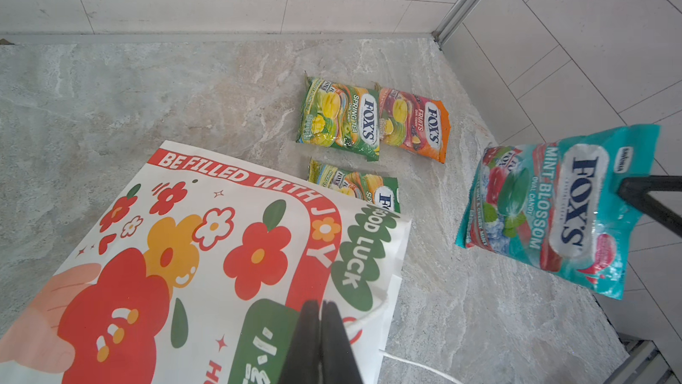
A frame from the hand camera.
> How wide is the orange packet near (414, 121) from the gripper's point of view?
5.7 inches
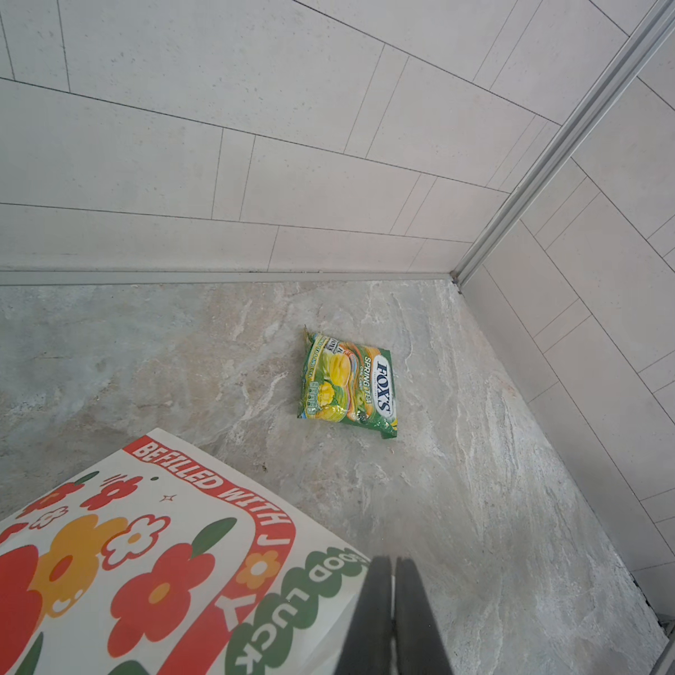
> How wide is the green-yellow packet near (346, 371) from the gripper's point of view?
5.5 inches
